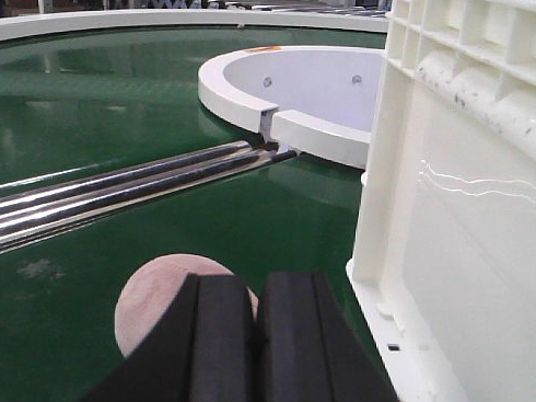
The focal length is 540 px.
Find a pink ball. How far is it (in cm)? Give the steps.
Position in the image: (153, 300)
Edges: (115, 326), (205, 257)
Apparent span = √((205 - 115)² + (326 - 257)²) = 113 px
Actual span ≈ 6.6 cm
Distance from the camera = focal length · actual span / apparent span = 540 · 6.6 / 113 = 31.5 cm
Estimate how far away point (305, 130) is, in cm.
62.6
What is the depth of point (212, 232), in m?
0.47
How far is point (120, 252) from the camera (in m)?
0.43
